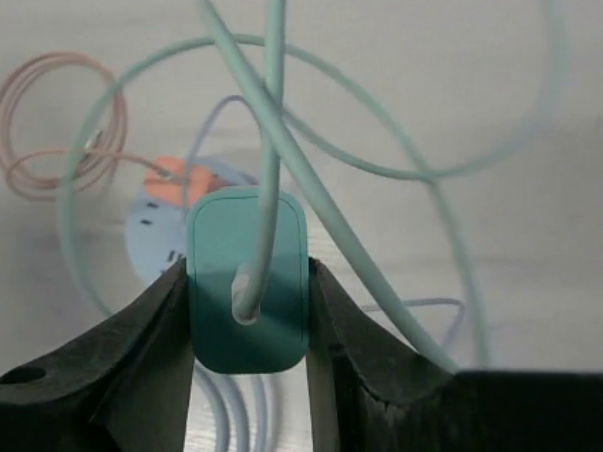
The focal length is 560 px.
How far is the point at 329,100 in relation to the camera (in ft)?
1.329

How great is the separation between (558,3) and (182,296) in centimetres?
37.0

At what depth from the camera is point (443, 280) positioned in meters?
0.372

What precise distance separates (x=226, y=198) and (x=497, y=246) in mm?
281

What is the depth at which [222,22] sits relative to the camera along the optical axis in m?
0.427

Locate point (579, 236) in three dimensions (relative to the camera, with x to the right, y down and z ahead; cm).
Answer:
(17.4, 0.6, 35.9)

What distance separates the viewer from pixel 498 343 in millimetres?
360

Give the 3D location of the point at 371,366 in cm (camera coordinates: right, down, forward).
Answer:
(1.0, 2.0, 8.1)

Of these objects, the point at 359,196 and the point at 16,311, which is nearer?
the point at 359,196

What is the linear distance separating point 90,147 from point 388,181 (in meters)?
0.239

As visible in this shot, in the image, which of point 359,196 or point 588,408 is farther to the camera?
point 359,196

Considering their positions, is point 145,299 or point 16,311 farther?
point 16,311

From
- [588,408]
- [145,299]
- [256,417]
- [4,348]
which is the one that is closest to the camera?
[588,408]

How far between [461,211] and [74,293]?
0.293 m

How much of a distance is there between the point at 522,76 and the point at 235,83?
0.670 feet

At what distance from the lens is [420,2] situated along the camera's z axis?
0.401 meters

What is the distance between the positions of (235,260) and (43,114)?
40.0cm

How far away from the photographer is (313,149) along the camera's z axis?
40.3 cm

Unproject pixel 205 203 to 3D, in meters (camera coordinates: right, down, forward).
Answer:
(-0.022, -0.005, 0.126)

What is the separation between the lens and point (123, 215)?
1.400 feet

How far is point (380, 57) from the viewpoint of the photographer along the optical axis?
15.81 inches

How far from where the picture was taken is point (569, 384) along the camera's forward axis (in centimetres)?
3.5

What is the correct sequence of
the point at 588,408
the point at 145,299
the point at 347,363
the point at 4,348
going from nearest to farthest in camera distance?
1. the point at 588,408
2. the point at 347,363
3. the point at 145,299
4. the point at 4,348
